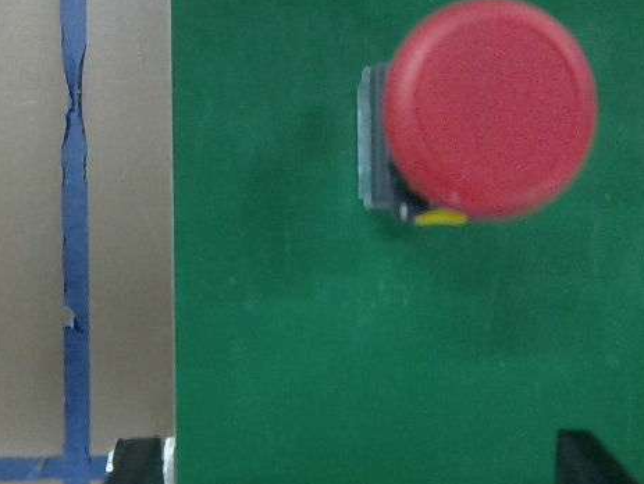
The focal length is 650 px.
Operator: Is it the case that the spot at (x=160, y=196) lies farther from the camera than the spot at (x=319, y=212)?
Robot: yes
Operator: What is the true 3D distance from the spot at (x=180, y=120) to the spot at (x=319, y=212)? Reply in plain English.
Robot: Somewhere around 0.047 m.
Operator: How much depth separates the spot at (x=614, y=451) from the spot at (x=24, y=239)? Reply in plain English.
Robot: 0.055 m behind.
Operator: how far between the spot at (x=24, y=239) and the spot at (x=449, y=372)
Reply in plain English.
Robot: About 0.167 m, straight-line.
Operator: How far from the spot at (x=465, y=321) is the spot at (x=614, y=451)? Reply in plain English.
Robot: That's roughly 0.058 m.
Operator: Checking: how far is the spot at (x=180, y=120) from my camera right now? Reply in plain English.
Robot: Somewhere near 0.179 m.
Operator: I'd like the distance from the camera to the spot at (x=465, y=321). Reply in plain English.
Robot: The depth is 0.188 m.
